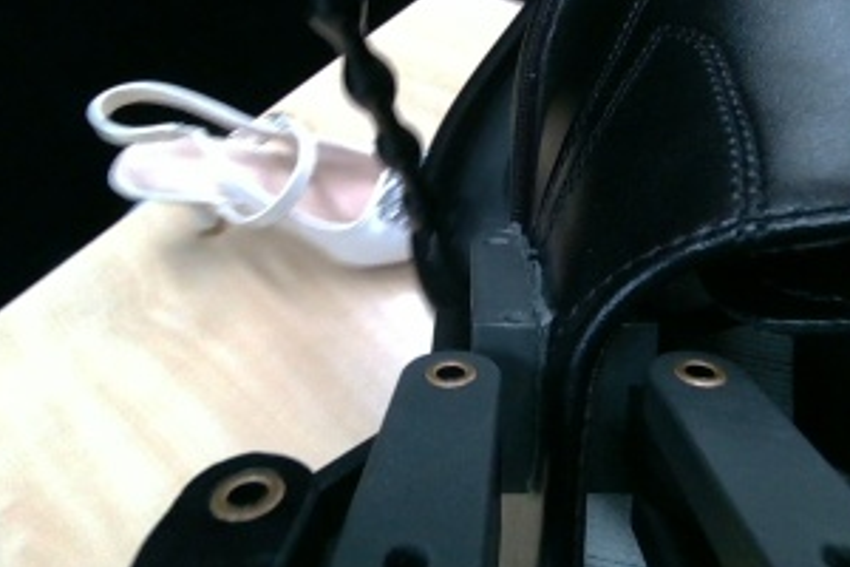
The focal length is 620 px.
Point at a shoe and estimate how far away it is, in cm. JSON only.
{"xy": [267, 177], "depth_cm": 36.3}
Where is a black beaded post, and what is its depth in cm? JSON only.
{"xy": [366, 72], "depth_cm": 17.6}
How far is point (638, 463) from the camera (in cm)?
7.7
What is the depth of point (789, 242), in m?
0.068
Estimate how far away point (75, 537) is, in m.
0.304
